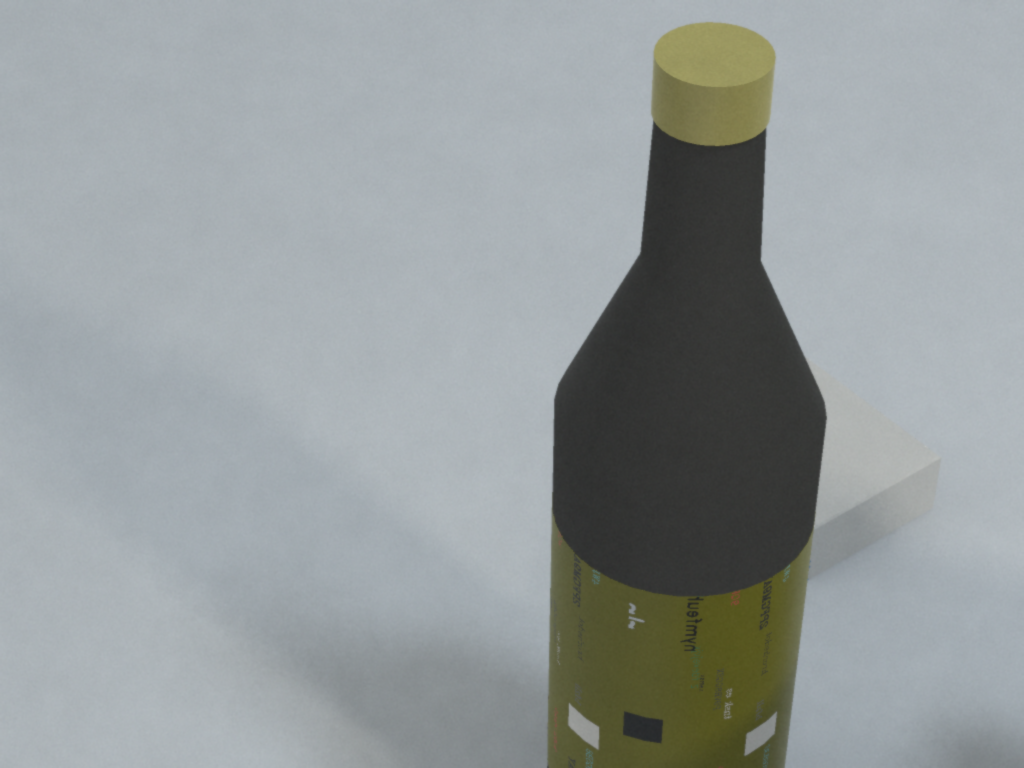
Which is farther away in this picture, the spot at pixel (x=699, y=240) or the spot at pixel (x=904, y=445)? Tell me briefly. The spot at pixel (x=904, y=445) is further away.
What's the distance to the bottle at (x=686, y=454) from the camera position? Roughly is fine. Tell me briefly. Looks like 60 cm.
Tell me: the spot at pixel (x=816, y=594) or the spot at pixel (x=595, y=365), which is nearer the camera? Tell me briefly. The spot at pixel (x=595, y=365) is nearer the lens.
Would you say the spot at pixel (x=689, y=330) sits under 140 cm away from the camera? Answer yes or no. Yes.
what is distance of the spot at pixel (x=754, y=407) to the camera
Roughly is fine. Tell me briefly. Its depth is about 60 cm.
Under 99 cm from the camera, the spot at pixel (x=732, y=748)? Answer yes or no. Yes.
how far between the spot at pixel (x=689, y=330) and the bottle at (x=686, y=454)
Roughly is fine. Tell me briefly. That's roughly 3 cm.
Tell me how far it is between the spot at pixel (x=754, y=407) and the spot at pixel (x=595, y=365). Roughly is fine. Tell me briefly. Around 4 cm, point to point.
